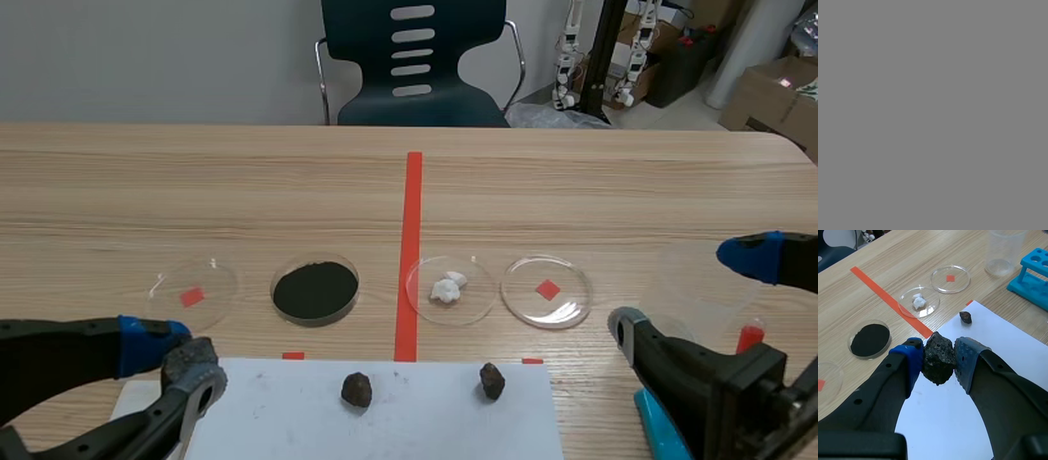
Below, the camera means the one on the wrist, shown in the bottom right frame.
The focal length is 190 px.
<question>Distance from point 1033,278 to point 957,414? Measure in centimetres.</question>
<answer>32.4</answer>
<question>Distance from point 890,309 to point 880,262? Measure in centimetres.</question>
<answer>17.8</answer>
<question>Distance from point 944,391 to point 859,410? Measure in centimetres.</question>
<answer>24.8</answer>
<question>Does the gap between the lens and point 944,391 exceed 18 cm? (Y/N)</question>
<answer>Y</answer>
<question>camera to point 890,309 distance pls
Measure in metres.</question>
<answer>0.415</answer>
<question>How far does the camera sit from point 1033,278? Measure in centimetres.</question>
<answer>40.8</answer>
